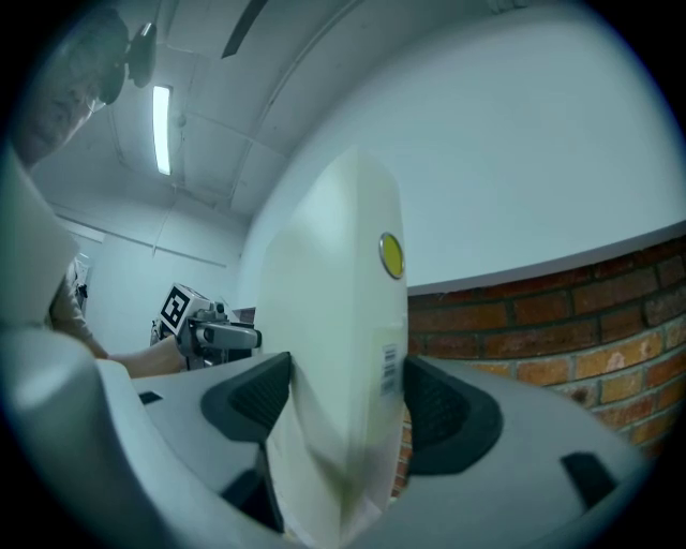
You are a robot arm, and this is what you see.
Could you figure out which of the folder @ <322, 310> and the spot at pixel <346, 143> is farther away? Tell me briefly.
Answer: Farther: the spot at pixel <346, 143>
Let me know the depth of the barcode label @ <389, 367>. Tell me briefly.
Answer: Roughly 0.075 m.
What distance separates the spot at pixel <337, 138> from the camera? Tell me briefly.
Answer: Somewhere near 0.684 m.
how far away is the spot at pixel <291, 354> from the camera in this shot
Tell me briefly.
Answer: The camera is 0.099 m from the spot at pixel <291, 354>.
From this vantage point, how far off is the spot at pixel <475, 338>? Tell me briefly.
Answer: Somewhere near 0.263 m.
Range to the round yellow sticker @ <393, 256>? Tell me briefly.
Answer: The depth is 0.090 m.
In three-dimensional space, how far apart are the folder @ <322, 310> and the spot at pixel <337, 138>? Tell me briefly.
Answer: Around 0.932 m.
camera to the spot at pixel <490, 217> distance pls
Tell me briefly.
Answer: That's 0.182 m.
